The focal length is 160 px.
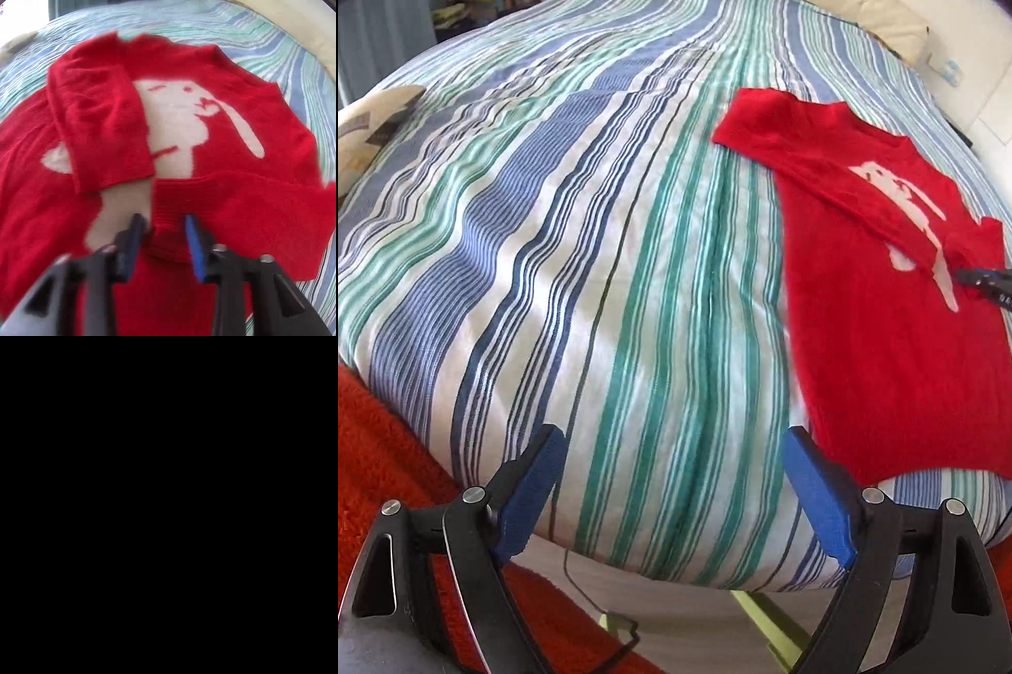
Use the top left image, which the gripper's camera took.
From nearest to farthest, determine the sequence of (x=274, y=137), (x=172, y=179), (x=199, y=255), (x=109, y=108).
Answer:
(x=199, y=255) < (x=172, y=179) < (x=109, y=108) < (x=274, y=137)

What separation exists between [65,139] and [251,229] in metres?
0.173

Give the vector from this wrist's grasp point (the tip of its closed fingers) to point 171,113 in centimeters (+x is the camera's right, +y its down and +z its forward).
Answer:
(0.6, -9.9, 2.6)

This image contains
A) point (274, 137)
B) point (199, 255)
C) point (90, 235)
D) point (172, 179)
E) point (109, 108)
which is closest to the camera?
point (199, 255)

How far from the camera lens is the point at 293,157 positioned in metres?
0.154

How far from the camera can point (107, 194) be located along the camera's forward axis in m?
0.106

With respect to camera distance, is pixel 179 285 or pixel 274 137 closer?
pixel 179 285

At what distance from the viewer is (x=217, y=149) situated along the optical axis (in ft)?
0.451

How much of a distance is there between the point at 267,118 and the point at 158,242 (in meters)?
0.200

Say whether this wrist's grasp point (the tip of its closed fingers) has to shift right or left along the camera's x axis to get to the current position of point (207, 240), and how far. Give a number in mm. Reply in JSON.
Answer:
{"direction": "right", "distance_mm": 25}

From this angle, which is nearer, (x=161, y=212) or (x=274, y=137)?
(x=161, y=212)

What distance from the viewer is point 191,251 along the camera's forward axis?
0.083 meters

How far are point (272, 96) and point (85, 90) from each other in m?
0.261

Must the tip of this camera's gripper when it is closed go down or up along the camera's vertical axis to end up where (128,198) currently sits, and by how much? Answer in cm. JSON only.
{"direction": "up", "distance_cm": 2.5}

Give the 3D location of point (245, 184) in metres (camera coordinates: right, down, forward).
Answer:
(0.067, 0.014, 0.125)

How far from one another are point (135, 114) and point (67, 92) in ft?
0.290

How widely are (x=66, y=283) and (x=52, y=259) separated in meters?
0.052

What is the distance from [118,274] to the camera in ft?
0.190

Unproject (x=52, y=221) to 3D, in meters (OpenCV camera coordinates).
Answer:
(-0.082, 0.037, 0.086)

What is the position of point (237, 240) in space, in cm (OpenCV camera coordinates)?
(5.4, 5.4, 10.4)

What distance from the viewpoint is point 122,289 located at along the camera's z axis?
78 mm

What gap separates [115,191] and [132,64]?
0.180 meters

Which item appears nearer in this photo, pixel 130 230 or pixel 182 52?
pixel 130 230

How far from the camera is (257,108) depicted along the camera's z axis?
183 millimetres

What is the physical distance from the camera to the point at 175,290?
83 mm

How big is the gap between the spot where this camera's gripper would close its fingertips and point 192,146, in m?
0.069

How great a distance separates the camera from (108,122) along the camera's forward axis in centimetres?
12.9
